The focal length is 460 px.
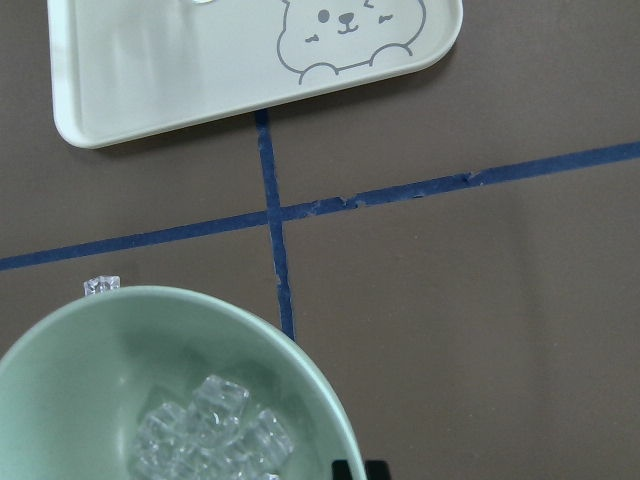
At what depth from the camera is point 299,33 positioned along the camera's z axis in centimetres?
32.7

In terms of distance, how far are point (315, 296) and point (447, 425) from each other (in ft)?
0.378

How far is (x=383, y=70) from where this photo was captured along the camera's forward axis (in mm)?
305

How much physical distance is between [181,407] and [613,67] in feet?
0.994

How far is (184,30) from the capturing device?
35.2cm

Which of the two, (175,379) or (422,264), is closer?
(175,379)

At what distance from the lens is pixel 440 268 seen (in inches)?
11.55

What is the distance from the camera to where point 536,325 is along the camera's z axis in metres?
0.277

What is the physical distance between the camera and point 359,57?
314 mm

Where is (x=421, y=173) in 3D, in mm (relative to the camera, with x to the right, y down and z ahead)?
(65, -42, 300)

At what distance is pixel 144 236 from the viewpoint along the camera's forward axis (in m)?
0.349

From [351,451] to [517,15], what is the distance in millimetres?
276

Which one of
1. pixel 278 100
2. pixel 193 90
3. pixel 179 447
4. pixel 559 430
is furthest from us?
pixel 193 90

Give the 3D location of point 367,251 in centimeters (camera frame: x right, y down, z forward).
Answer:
(3.1, 0.9, 30.6)

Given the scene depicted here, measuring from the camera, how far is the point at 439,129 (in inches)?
11.80

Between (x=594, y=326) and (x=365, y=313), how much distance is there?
0.135m

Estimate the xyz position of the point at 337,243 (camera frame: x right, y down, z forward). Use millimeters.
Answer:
(11, 3, 311)

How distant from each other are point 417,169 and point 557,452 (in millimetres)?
189

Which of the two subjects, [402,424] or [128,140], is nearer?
[402,424]

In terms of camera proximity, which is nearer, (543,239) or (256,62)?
(543,239)

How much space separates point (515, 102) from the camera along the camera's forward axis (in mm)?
289

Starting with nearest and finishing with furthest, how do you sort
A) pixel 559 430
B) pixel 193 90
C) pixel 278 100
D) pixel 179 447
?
1. pixel 179 447
2. pixel 559 430
3. pixel 278 100
4. pixel 193 90

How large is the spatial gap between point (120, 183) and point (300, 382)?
24.7 cm
